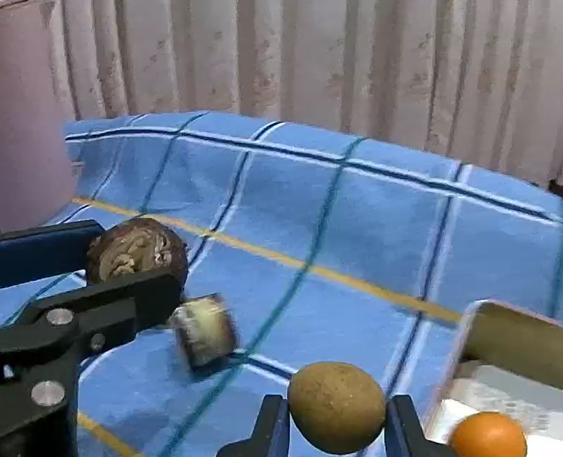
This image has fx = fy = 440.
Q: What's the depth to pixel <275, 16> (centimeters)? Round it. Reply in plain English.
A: Seen from the camera, pixel <275, 16> lies at a depth of 101cm.
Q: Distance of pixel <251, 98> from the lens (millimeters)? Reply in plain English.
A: The distance between the lens and pixel <251, 98> is 1102mm.
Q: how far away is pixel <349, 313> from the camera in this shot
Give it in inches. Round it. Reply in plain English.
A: The distance between the lens and pixel <349, 313> is 10in.
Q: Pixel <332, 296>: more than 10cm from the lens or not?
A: Yes.
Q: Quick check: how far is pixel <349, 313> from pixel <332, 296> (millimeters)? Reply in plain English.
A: From pixel <349, 313> to pixel <332, 296> it is 16mm.
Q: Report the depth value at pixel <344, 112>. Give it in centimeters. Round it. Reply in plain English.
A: The estimated depth of pixel <344, 112> from the camera is 124cm.
